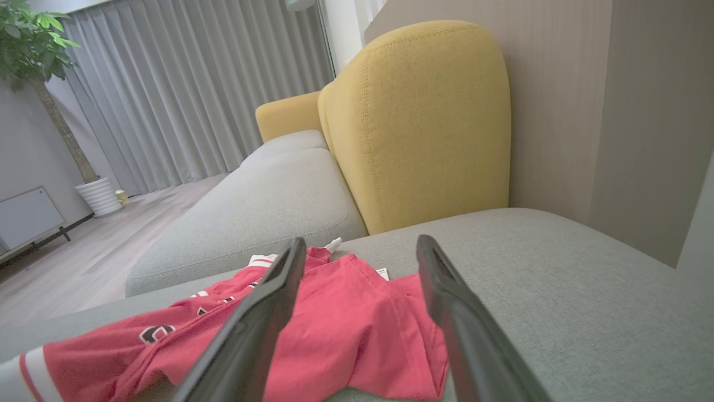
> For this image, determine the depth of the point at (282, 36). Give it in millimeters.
3156 mm
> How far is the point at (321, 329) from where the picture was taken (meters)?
0.224 m
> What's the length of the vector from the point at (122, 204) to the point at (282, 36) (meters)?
2.666 m
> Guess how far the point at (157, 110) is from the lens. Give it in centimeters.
320.1 cm
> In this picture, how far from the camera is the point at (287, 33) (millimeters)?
3156 mm
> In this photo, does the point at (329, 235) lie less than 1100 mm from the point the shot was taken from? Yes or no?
yes
